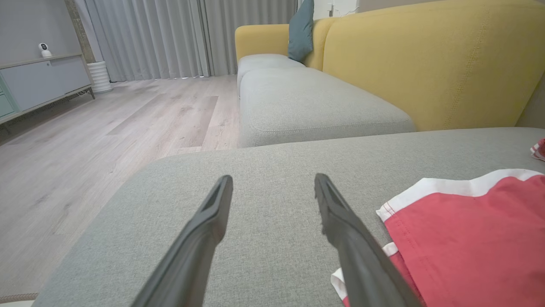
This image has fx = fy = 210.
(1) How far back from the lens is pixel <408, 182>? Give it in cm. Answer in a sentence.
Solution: Pixel <408, 182> lies at roughly 30.6 centimetres from the camera.
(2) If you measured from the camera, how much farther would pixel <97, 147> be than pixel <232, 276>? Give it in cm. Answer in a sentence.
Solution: The difference in camera distance, pixel <97, 147> minus pixel <232, 276>, is 111.9 centimetres.
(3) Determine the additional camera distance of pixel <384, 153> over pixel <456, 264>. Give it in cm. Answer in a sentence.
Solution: With pixel <456, 264> set to zero depth, pixel <384, 153> sits at 23.5 centimetres.
